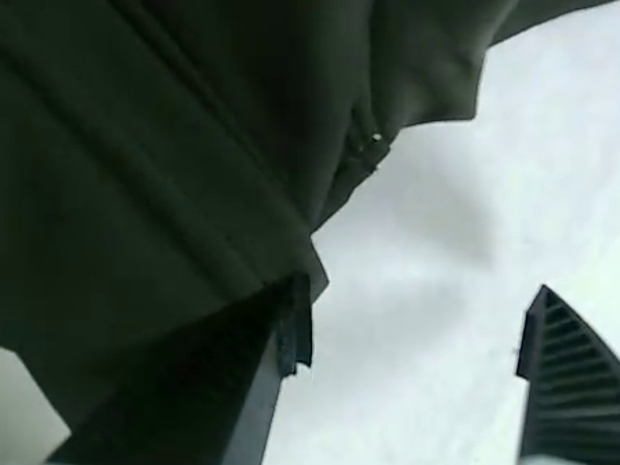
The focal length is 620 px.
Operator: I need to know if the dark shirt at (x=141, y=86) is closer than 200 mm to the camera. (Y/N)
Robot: Y.
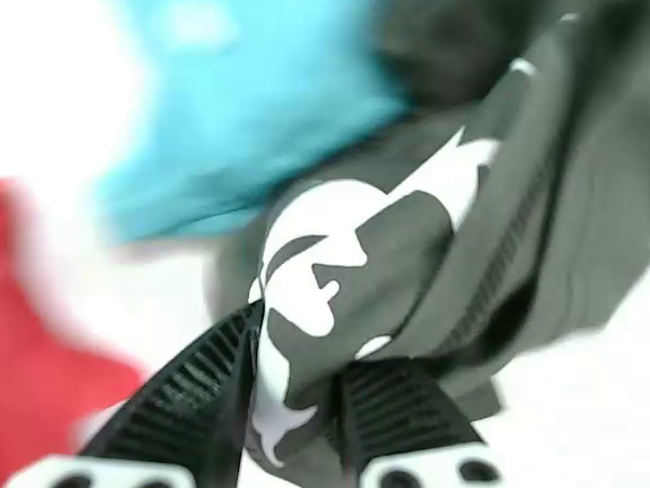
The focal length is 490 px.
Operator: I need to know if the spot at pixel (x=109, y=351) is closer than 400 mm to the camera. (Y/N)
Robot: Y.
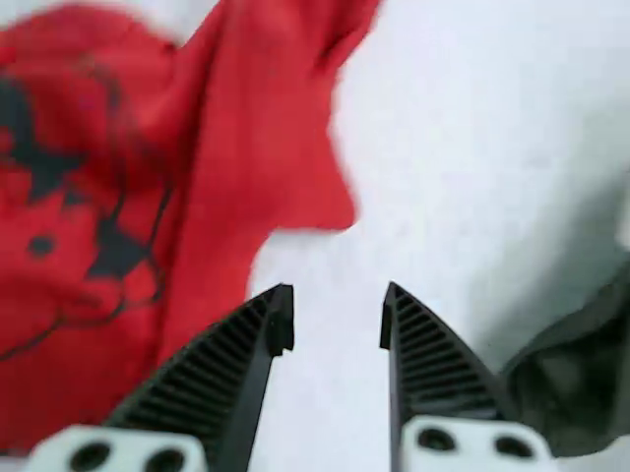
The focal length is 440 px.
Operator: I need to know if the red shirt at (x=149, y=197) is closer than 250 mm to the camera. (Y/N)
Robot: Y.
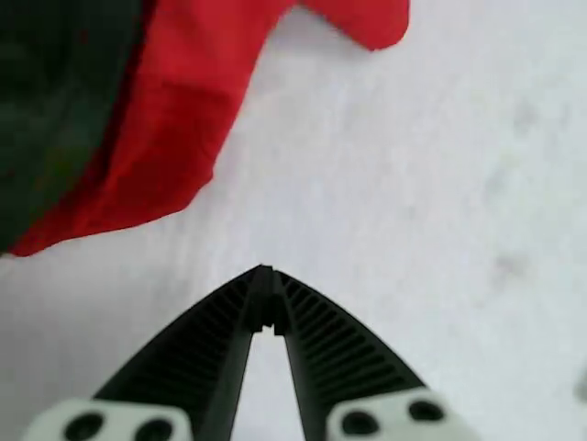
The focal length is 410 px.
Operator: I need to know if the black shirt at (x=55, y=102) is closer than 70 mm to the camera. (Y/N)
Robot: N.
